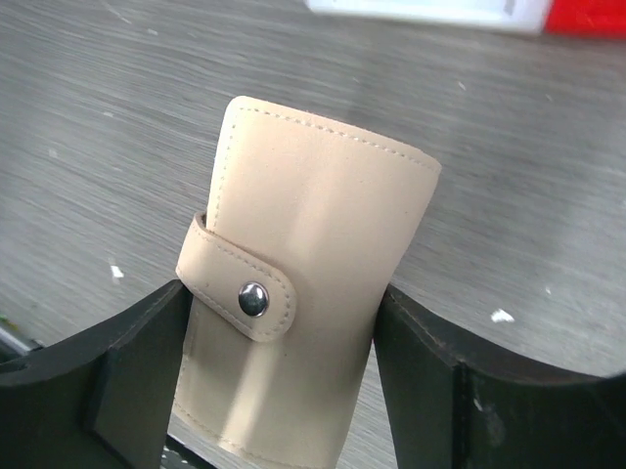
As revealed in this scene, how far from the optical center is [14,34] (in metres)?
0.359

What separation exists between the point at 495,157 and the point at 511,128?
17 mm

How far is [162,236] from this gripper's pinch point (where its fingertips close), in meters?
0.196

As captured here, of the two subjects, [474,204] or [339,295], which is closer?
[339,295]

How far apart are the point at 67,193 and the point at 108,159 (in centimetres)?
5.3

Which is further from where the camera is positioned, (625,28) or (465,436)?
(625,28)

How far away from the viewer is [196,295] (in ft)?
0.413

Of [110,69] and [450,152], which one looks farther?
[110,69]

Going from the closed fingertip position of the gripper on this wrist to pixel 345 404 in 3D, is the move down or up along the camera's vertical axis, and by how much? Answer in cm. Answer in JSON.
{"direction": "down", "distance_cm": 3.1}

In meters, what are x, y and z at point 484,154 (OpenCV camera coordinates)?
(0.095, -0.044, 0.241)

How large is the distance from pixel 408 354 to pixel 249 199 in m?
0.058

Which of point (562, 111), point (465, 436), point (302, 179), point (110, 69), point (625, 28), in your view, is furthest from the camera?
point (110, 69)

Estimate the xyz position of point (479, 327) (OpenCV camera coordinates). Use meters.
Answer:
(0.094, 0.053, 0.245)

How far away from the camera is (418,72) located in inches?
9.86

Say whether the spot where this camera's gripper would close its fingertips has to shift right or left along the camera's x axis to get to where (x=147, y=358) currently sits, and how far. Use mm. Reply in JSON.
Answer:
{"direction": "left", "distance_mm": 28}

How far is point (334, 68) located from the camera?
10.50 inches

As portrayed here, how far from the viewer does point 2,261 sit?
1.238ft

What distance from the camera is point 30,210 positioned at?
36.2cm

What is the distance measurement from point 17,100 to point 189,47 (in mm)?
187

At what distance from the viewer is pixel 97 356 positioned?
7.8 cm

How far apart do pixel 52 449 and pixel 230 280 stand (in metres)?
0.063

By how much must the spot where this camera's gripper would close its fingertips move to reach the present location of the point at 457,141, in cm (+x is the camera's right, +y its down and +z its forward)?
(9.4, -7.3, 9.7)

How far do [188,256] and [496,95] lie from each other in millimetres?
195

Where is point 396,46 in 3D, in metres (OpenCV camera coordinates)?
(0.049, -0.111, 0.254)

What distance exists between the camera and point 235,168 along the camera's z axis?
0.119m

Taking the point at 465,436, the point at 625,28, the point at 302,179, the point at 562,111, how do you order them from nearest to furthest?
the point at 465,436 → the point at 302,179 → the point at 625,28 → the point at 562,111

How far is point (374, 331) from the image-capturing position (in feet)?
0.461
